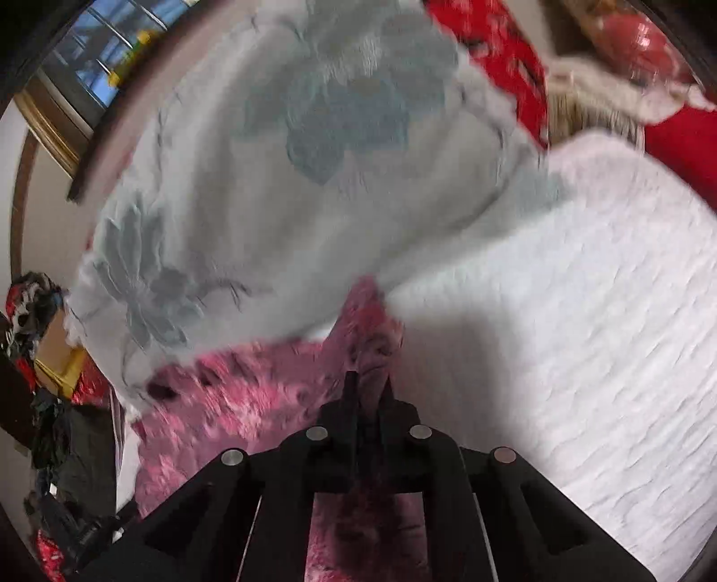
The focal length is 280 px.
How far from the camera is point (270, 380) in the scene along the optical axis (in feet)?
0.614

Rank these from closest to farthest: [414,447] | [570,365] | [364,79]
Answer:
1. [414,447]
2. [570,365]
3. [364,79]

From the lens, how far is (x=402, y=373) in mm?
168

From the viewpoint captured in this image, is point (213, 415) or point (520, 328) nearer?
point (520, 328)

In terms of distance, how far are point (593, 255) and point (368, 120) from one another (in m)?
0.166

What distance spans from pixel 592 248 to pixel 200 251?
11.18 inches

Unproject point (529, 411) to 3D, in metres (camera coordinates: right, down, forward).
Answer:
(0.084, 0.052, 0.112)

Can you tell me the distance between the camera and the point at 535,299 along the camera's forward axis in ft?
0.459

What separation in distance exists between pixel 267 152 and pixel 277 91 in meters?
0.046

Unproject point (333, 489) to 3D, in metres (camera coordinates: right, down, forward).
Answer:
(-0.008, 0.053, 0.067)

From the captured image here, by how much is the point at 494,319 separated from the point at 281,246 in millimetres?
150

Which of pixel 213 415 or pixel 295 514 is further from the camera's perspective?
pixel 213 415

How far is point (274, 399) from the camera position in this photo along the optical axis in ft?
0.585

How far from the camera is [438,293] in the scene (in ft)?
0.605

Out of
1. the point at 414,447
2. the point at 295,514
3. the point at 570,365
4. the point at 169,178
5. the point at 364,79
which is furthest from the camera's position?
the point at 169,178

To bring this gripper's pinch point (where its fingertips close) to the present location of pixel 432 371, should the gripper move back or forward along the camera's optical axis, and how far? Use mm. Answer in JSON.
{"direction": "forward", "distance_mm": 28}

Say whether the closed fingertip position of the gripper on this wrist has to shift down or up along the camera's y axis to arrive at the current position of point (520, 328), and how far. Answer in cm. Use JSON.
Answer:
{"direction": "up", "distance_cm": 2.4}

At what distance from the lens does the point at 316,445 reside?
0.073 m

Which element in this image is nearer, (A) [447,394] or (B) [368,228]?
(A) [447,394]

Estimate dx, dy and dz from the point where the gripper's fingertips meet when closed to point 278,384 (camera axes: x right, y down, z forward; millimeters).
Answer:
(-59, 19, 53)

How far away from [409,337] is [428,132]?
137mm

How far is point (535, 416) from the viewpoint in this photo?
0.355 ft

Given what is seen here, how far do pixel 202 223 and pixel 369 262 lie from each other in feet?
0.437

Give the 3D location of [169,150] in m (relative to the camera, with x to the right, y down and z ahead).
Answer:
(-0.159, -0.129, 0.160)

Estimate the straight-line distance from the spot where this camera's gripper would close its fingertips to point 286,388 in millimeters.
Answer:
74

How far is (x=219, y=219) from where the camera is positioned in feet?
0.587

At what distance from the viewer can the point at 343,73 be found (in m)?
0.131
